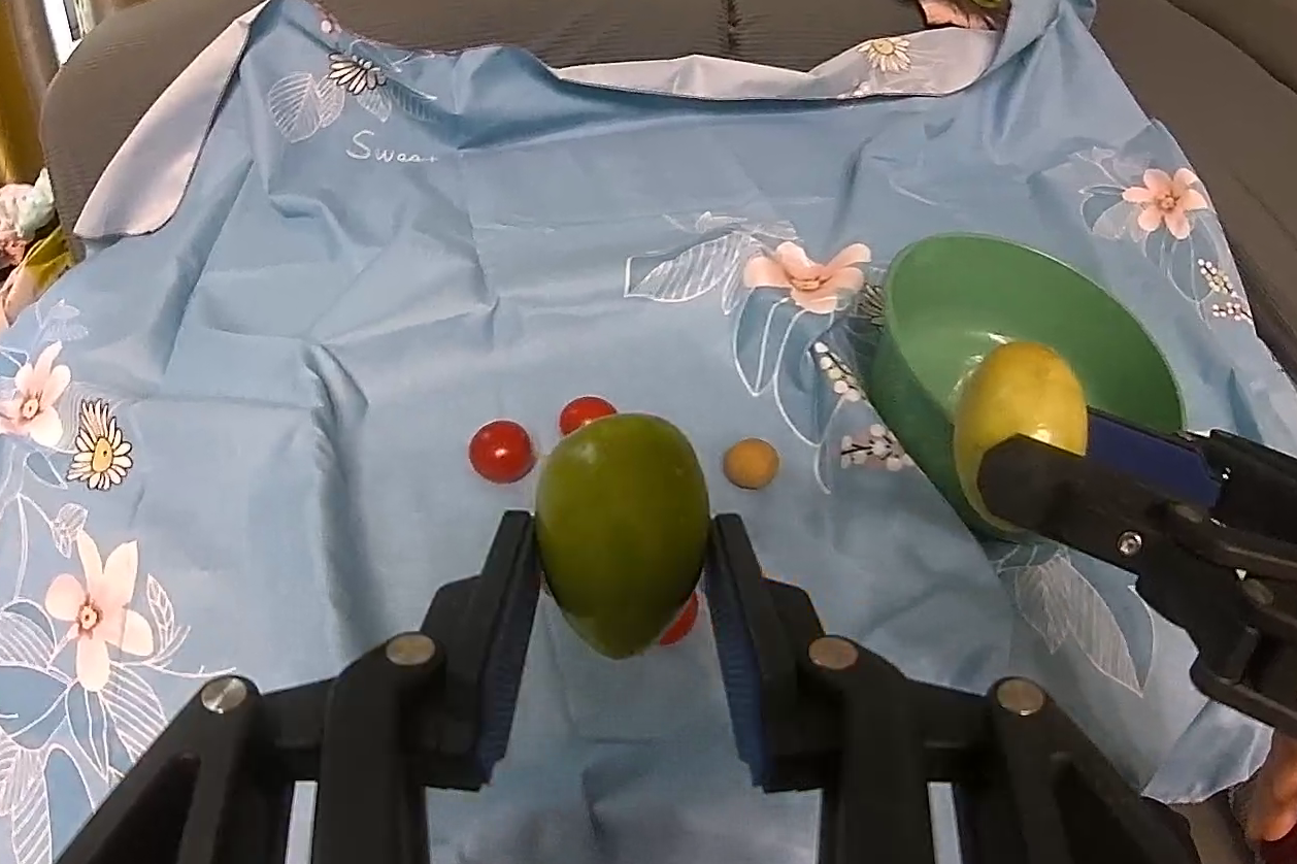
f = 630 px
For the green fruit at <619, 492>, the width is 31 millimetres.
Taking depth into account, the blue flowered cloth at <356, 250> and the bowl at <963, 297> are 431 millimetres apart.
